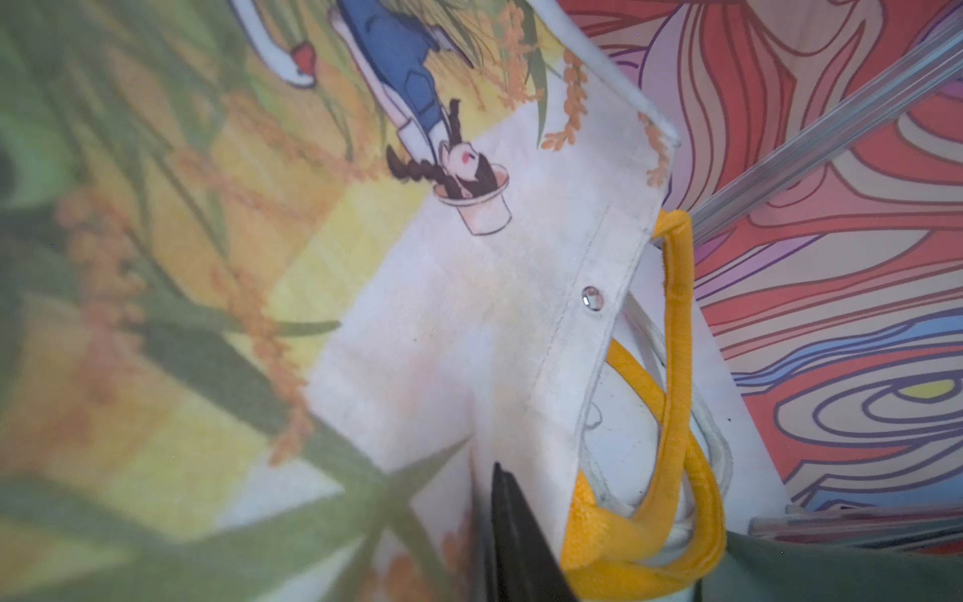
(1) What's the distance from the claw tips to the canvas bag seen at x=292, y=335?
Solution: 2.4 inches.
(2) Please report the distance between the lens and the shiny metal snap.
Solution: 5.3 inches.
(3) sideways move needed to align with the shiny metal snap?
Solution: Right: 2.0 inches.
